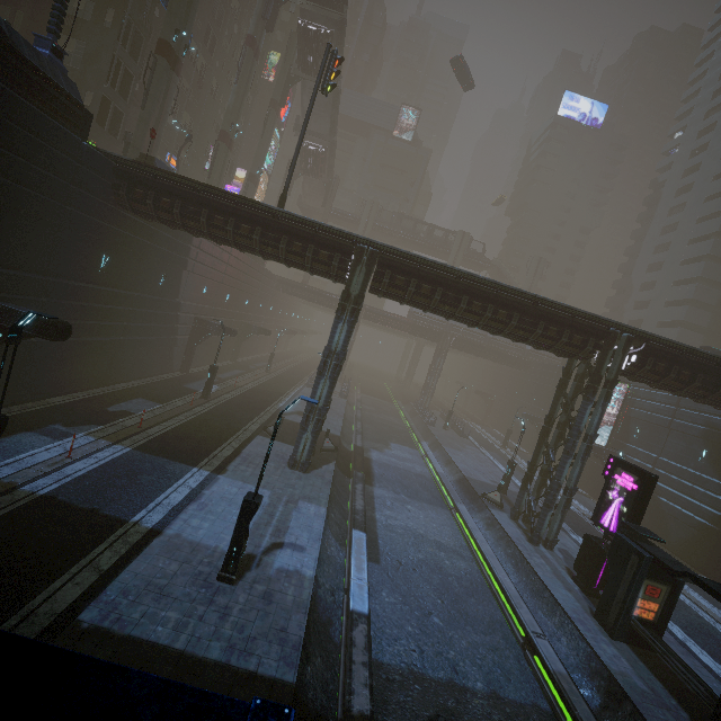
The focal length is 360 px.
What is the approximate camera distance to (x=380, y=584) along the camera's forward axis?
13898 mm

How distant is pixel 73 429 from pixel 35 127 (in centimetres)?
1180

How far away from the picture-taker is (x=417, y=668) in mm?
10711

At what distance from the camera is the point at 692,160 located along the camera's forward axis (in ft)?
179

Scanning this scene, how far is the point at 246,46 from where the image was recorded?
33.6m

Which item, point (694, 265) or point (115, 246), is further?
point (694, 265)

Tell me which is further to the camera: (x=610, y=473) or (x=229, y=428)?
(x=229, y=428)

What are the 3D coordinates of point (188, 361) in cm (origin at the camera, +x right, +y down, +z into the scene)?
(-1465, 5, 3075)

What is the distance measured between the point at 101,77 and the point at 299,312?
5377 cm

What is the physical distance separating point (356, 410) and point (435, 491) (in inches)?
632

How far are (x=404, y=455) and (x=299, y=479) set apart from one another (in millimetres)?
15536

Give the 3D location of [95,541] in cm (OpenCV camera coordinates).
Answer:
(-743, 507, 1010)

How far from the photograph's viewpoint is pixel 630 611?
13.2 m

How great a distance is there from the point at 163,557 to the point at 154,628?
237cm

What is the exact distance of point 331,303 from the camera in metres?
52.5

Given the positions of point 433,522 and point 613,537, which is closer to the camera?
point 613,537

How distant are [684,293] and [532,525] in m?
47.9

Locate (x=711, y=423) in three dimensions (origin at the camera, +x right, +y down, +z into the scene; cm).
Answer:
(2481, 442, 2548)

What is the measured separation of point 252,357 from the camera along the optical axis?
166ft

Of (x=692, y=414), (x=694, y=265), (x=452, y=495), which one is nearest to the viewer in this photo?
(x=452, y=495)

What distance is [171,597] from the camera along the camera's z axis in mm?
9125

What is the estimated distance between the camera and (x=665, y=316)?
50.2 meters

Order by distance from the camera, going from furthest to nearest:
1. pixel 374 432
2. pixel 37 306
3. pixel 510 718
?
pixel 374 432
pixel 37 306
pixel 510 718
